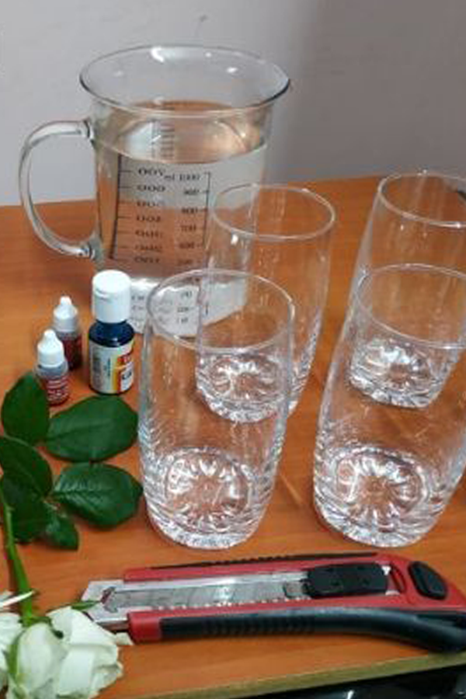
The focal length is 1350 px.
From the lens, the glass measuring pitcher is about 77 cm away.
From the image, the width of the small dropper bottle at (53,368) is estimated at 2 cm.
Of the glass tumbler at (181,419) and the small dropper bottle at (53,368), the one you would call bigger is the glass tumbler.
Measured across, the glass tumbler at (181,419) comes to 7 cm.
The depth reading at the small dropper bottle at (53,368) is 74 cm.
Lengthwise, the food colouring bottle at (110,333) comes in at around 7 cm.
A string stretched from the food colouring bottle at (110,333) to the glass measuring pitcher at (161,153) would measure 11 cm.
